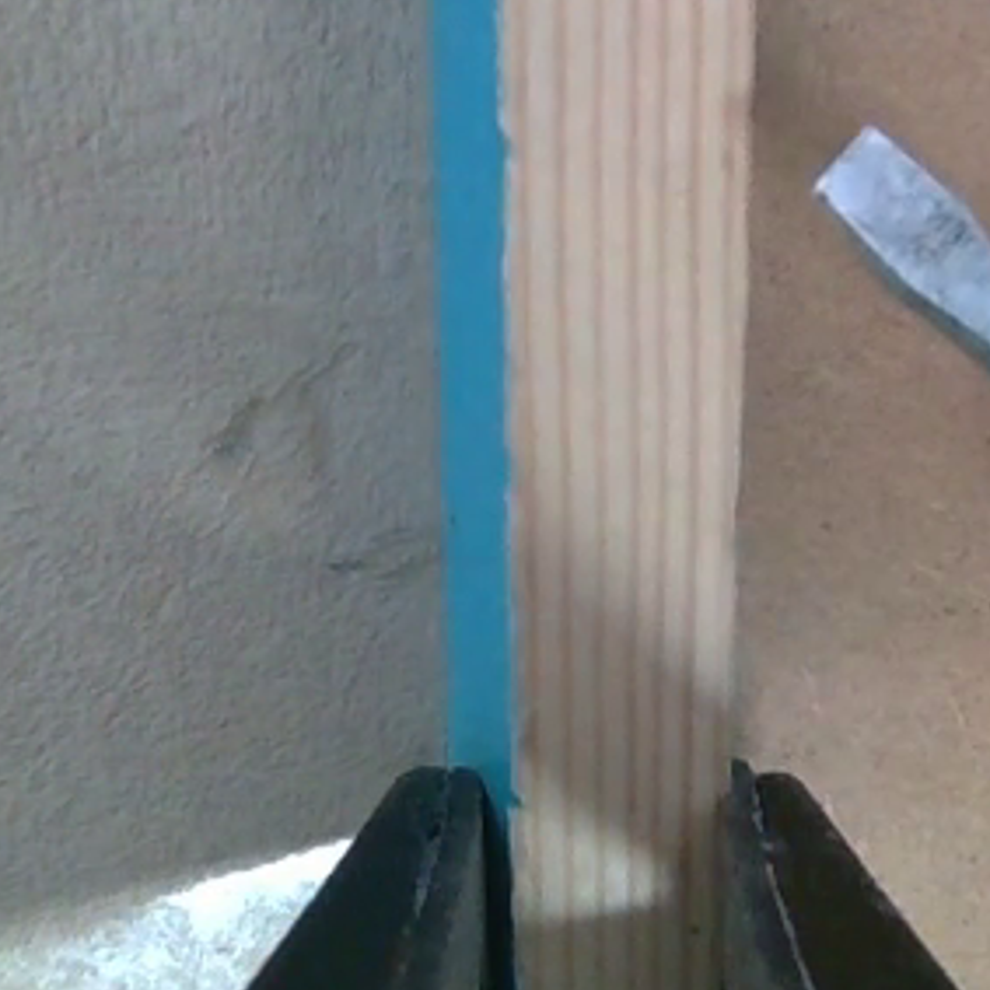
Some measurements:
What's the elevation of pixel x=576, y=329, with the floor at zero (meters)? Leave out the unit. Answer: 0.018
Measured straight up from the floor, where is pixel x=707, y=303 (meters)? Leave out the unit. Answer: 0.018
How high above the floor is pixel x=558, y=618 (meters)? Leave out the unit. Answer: 0.019
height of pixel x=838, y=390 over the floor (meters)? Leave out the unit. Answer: 0.000
